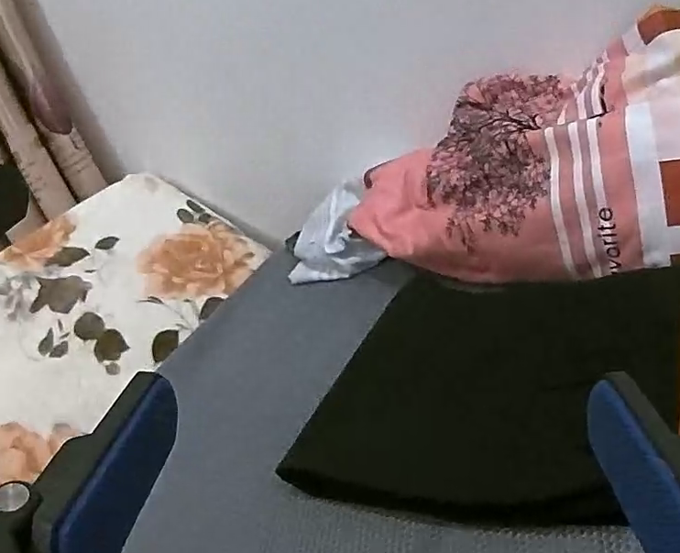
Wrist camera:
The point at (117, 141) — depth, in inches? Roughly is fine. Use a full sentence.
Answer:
The point at (117, 141) sits 41 in from the camera.
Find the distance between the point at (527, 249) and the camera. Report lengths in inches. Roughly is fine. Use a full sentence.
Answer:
From the lens, the point at (527, 249) is about 19 in away.
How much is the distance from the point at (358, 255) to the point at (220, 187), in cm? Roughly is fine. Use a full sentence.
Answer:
The segment joining the point at (358, 255) and the point at (220, 187) has a length of 39 cm.
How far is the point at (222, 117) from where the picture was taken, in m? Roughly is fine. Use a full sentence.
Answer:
The depth of the point at (222, 117) is 0.85 m.
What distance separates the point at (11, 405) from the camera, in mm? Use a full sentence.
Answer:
From where the picture was taken, the point at (11, 405) is about 631 mm away.
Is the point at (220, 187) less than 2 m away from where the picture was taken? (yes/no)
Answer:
yes
